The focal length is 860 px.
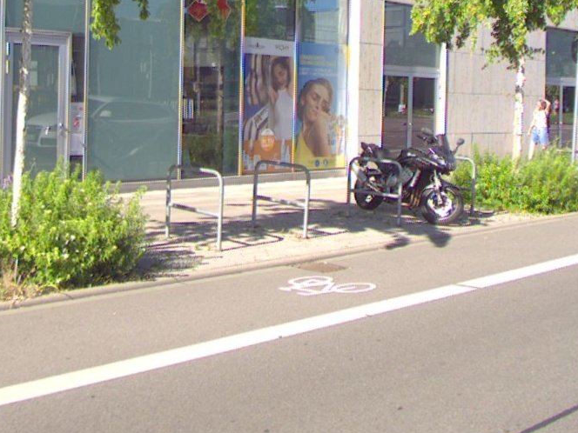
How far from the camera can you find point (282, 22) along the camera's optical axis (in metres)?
19.4

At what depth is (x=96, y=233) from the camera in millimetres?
7665

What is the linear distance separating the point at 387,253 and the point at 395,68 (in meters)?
9.43

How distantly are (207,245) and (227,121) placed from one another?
11162 millimetres

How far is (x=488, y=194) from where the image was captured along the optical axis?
49.7 ft

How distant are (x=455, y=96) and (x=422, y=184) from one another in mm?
8067

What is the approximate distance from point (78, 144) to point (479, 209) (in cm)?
621

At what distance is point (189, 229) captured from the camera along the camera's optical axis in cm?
1051

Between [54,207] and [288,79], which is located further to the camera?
[288,79]

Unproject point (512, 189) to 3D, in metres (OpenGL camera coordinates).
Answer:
(3.53, 0.47, -14.88)

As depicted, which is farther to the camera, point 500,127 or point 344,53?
point 500,127

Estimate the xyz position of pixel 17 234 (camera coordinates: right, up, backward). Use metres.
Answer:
(-2.36, -0.17, -7.33)

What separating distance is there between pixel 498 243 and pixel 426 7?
19.7 feet

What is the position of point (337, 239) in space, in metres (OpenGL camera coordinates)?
(0.53, -0.25, -10.60)

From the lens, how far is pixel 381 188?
40.6 ft

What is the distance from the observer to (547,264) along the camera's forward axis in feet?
31.1

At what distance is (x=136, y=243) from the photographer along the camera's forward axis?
8.17 m

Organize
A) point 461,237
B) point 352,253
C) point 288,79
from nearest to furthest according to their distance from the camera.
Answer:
point 352,253, point 461,237, point 288,79

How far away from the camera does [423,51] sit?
19.4 metres

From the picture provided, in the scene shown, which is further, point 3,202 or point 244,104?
point 244,104

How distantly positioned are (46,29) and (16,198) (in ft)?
17.5

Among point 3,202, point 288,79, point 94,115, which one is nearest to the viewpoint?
point 3,202

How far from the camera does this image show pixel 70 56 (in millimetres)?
12442
